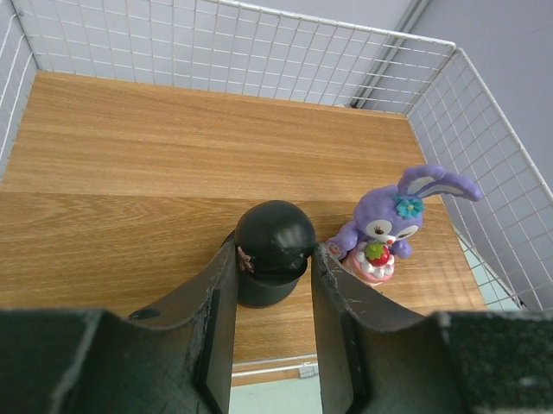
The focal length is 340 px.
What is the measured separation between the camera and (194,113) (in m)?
0.239

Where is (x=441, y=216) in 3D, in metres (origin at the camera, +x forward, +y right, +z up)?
(0.254, 0.123, -0.006)

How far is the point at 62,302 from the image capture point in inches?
6.22

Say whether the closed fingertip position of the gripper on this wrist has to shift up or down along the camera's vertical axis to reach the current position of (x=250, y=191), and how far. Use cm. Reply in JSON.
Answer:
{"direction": "up", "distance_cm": 3.0}

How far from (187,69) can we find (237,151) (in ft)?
1.162

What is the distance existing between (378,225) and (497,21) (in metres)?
0.694

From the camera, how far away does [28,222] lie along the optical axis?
0.171m

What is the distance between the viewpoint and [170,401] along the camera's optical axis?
0.060m

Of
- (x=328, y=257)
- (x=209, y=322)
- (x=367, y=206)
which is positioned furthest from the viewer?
(x=367, y=206)

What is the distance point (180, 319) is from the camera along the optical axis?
0.225ft

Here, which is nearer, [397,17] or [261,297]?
[261,297]

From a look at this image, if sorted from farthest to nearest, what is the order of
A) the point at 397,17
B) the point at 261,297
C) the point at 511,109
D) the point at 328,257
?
the point at 397,17
the point at 511,109
the point at 261,297
the point at 328,257

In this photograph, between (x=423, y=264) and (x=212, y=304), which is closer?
(x=212, y=304)

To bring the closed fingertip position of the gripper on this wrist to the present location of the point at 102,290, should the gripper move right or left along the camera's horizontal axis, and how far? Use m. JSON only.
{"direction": "left", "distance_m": 0.085}

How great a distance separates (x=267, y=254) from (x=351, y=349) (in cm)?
6.5

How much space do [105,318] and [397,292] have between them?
0.199 metres

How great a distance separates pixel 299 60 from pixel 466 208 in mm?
542

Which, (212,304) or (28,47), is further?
(28,47)

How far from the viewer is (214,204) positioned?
0.206 metres

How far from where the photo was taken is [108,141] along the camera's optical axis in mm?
208

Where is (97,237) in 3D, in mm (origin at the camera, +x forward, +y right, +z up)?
(177, -96, -15)

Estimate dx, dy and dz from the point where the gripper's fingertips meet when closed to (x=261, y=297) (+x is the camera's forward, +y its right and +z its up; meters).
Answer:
(0.003, -0.006, -0.022)

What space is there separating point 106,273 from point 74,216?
37mm

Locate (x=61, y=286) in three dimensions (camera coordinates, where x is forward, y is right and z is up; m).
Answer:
(0.161, -0.105, -0.037)

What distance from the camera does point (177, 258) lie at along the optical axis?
18.4cm

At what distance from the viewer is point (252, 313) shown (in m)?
0.179

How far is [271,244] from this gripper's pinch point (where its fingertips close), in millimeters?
24
